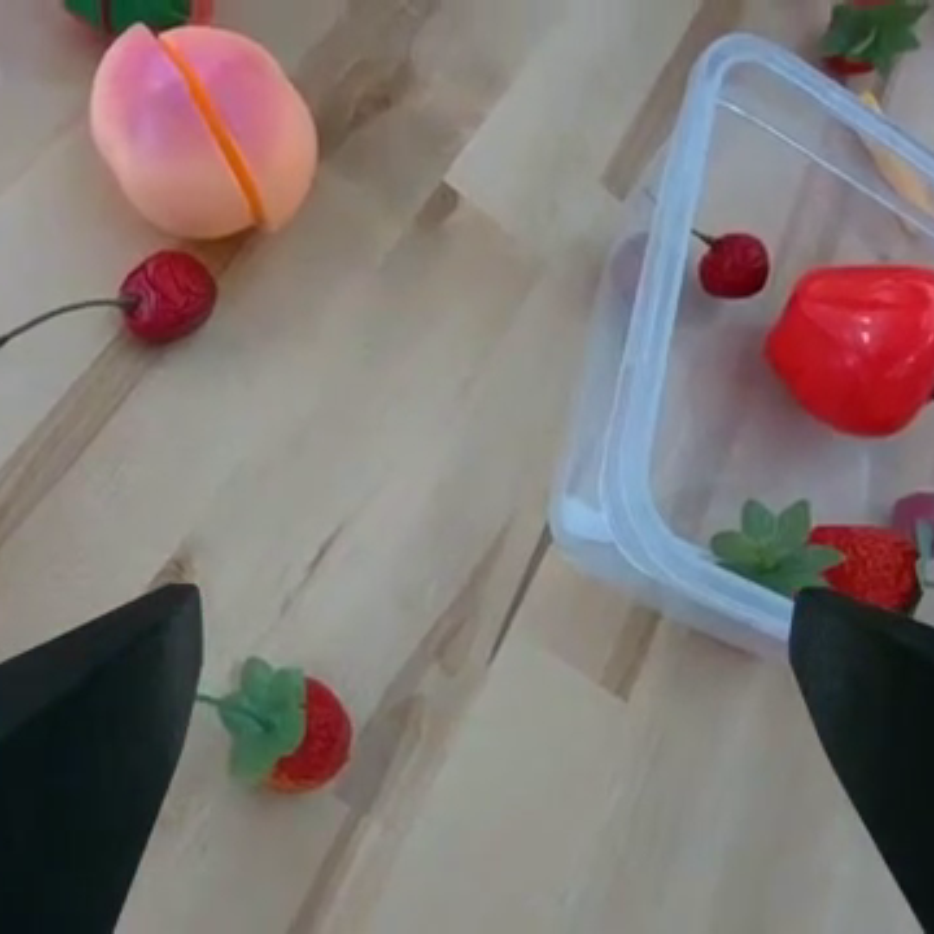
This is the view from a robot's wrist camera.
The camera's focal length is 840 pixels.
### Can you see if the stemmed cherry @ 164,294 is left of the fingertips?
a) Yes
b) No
a

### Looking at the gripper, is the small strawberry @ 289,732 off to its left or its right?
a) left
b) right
a

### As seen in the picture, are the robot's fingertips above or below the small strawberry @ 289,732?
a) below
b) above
b

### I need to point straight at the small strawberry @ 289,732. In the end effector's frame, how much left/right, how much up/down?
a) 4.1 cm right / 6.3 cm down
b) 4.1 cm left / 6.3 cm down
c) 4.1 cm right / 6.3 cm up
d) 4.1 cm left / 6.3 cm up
b

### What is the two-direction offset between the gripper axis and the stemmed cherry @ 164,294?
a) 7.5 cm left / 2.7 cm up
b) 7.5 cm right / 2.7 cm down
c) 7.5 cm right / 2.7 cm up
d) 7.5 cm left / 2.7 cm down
a

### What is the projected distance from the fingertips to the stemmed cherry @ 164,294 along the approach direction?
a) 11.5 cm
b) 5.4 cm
a

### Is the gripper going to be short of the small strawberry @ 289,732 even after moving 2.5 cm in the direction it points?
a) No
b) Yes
b

